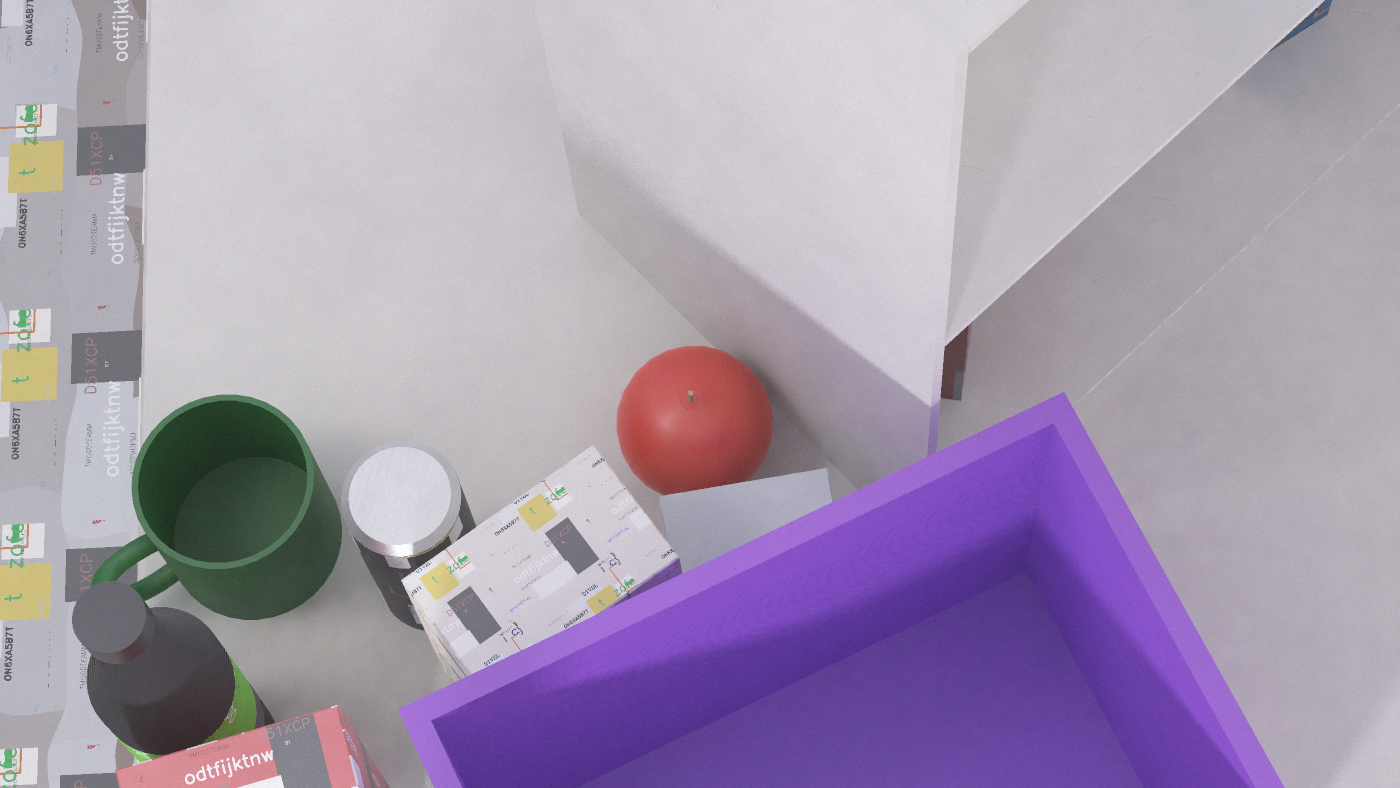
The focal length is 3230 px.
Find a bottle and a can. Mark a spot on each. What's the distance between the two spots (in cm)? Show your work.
Bottle: pixel (160, 674), depth ≈ 133.9 cm
Can: pixel (403, 515), depth ≈ 140.6 cm
Gap in the image plane ≈ 11.4 cm
Depth gap = 140.6 − 133.9 = 6.7 cm
Distance = √(gap in the image plane² + depth gap²) = √(11.4² + 6.7²) = 13.2 cm
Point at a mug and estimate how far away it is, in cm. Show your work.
Position in the image: (231, 510)
Edges: (205, 606), (259, 400)
Span in pixels = √((259 − 205)² + (606 − 400)²) = 213 px
Real span ≈ 10.4 cm
Distance from the camera = focal length × real span ÷ span in pixels = 3230 × 10.4 ÷ 213 = 157.7 cm
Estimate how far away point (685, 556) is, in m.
1.455
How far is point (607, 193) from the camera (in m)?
1.517
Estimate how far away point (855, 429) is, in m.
1.461
